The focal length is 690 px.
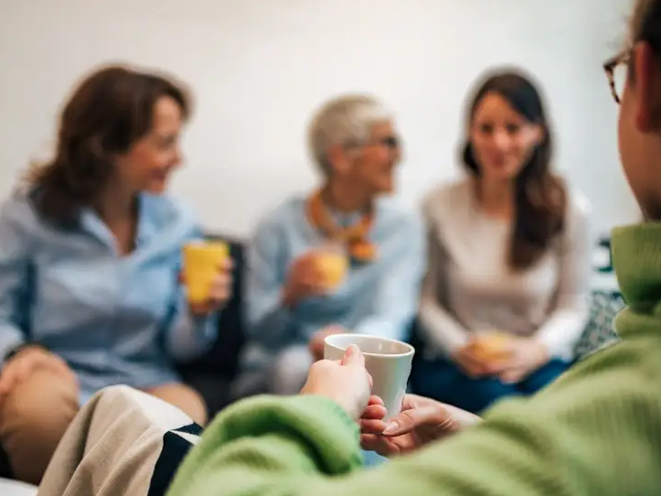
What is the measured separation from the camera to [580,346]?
1675 millimetres

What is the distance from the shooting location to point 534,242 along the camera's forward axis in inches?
74.7

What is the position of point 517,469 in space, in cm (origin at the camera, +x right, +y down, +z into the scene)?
(10, 12, 37)

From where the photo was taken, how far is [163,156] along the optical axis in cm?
170

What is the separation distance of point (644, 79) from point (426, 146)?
2.12 metres

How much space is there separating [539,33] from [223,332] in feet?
5.31

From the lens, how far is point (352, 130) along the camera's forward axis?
1965 millimetres

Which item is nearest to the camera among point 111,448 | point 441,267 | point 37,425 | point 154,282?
point 111,448

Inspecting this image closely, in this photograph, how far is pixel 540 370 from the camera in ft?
5.46

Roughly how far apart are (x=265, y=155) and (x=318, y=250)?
67 cm

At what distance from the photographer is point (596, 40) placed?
8.52ft

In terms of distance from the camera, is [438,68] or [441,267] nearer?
[441,267]

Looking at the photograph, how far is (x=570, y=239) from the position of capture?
191 cm

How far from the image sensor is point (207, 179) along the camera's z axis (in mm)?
2438

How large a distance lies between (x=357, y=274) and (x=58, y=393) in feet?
2.92

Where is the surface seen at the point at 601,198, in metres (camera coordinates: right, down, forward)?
(1.06, -0.19, 2.70)

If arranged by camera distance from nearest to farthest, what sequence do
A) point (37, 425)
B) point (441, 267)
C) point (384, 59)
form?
point (37, 425), point (441, 267), point (384, 59)

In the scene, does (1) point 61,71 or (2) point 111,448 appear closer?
(2) point 111,448

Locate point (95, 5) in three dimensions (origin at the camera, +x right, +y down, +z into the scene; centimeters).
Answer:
(-77, -80, 231)

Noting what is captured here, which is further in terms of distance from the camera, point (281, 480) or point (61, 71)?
point (61, 71)

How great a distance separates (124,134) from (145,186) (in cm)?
13

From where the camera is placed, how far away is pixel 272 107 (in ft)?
8.09

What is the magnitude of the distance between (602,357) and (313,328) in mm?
1485
